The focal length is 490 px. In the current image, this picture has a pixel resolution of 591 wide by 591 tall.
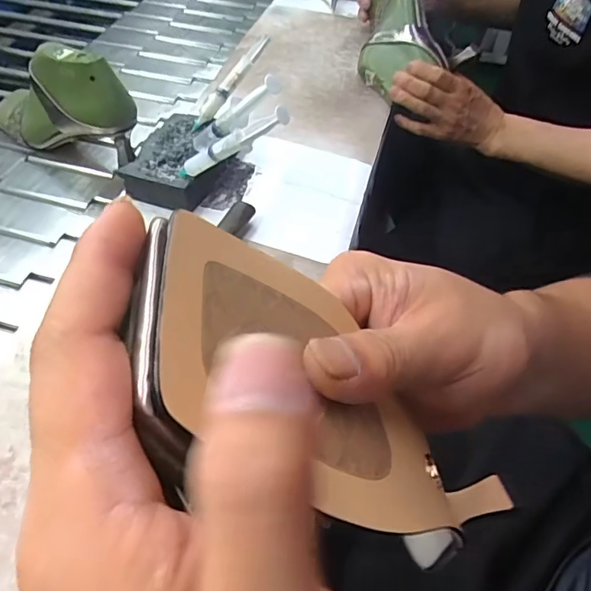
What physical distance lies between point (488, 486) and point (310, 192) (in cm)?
36.1

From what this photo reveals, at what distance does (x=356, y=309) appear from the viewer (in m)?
0.197

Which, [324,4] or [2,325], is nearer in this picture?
[2,325]

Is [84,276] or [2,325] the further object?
[2,325]

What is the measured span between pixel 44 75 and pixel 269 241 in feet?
1.124

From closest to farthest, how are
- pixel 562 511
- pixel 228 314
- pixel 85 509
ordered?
1. pixel 85 509
2. pixel 228 314
3. pixel 562 511

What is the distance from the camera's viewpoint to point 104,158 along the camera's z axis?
0.685m

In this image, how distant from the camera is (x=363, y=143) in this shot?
2.011 feet

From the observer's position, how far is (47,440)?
0.101 metres

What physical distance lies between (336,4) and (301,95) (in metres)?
0.304

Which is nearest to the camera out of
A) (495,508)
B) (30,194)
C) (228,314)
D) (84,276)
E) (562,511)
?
(84,276)

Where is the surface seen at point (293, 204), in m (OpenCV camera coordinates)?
(-0.002, -0.098, 0.529)

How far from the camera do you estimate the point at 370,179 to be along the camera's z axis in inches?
22.23

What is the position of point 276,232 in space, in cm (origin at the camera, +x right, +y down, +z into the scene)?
(-1.9, -6.5, 51.0)

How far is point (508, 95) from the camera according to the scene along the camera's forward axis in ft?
2.354

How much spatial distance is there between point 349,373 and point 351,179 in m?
0.438

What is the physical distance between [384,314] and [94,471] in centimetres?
12.8

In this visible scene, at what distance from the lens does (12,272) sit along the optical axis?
52.9 centimetres

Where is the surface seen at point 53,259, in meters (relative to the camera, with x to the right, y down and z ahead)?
(-0.265, -0.039, 0.539)

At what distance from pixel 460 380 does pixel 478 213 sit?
72.1 cm

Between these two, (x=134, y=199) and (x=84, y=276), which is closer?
(x=84, y=276)

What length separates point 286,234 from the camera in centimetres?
51.1

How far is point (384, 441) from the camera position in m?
0.174
